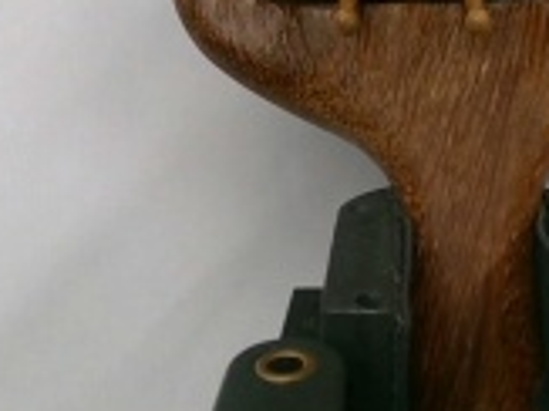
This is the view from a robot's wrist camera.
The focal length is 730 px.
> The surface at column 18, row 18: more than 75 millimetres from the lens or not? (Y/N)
Y
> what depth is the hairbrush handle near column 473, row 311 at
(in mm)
The depth is 81 millimetres.
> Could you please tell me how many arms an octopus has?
Eight arms
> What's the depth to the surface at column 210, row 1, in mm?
It's roughly 89 millimetres from the lens.
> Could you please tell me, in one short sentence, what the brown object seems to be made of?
It seems to be made of wood.
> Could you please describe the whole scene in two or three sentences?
A brown wooden object, which looks like a brush with rounded pins along its wide end, has its narrow part beside dark gripper parts. One of the dark parts has a brass-coloured ring around a hole. The background is a plain, pale grey surface.
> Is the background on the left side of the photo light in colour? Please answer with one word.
Yes
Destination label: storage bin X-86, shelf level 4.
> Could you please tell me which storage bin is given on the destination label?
Bin X-86
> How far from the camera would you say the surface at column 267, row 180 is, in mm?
Somewhere near 144 millimetres.
